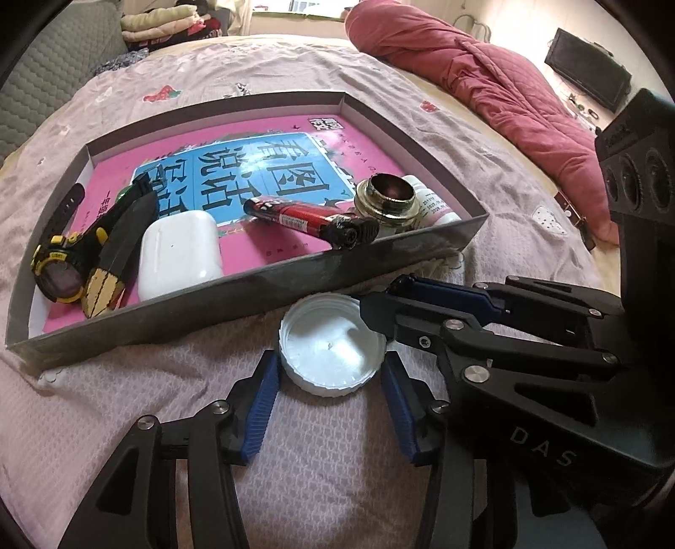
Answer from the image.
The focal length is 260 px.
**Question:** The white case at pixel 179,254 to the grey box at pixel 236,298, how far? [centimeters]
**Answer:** 3.5 cm

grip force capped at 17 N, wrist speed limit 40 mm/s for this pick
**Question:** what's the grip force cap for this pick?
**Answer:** 17 N

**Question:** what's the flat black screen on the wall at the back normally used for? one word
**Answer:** Viewing

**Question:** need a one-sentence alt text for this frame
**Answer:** Black gripper fingers around a white round cap on a bed, in front of a shallow box of small items.

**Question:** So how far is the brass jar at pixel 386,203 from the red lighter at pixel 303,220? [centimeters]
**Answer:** 4.5 cm

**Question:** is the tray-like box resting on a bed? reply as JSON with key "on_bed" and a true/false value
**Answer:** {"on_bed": true}

